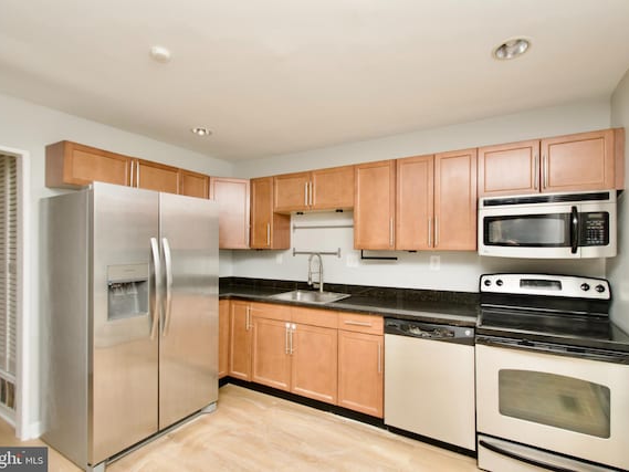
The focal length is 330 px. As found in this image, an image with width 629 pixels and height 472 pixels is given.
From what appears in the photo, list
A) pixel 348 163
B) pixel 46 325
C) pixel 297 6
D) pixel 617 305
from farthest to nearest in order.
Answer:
1. pixel 348 163
2. pixel 46 325
3. pixel 617 305
4. pixel 297 6

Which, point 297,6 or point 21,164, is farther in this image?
point 21,164

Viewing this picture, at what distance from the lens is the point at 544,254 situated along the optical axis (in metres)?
2.09

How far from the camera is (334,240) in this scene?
3438 millimetres

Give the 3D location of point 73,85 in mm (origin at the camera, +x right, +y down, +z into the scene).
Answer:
(-1573, -983, 2188)

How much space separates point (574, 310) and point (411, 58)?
6.59 feet

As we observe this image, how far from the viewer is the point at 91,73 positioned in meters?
2.03

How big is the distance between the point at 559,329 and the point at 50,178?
3639mm

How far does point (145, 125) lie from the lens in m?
2.92

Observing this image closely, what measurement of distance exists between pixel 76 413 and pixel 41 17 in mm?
2224

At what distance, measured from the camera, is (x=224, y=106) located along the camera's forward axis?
2501mm

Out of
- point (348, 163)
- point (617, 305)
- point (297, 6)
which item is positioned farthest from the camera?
point (348, 163)

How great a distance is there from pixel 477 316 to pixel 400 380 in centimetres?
72

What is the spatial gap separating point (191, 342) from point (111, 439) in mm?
753

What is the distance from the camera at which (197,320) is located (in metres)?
2.67

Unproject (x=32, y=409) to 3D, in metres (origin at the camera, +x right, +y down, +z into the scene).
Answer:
(-2.04, 1.26, 2.43)

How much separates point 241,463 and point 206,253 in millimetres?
1532

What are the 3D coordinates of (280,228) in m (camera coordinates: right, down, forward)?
(-0.37, -0.09, 3.62)

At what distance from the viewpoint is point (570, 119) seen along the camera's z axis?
2347 mm

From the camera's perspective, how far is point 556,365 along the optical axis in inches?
71.2

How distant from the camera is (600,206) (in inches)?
76.4

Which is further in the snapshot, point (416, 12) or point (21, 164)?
point (21, 164)

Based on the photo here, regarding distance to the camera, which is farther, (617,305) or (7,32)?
(617,305)
